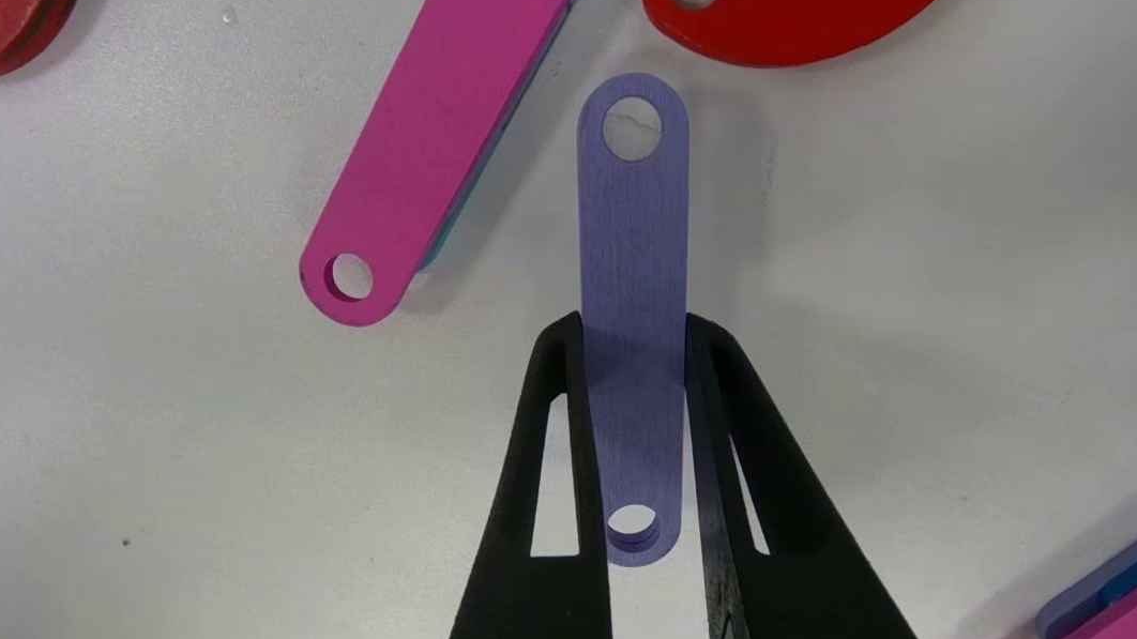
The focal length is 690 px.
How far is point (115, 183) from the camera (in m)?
0.142
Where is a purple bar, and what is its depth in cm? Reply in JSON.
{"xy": [632, 304], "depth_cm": 11.9}
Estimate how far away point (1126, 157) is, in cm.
12.4
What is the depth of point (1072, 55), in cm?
11.9
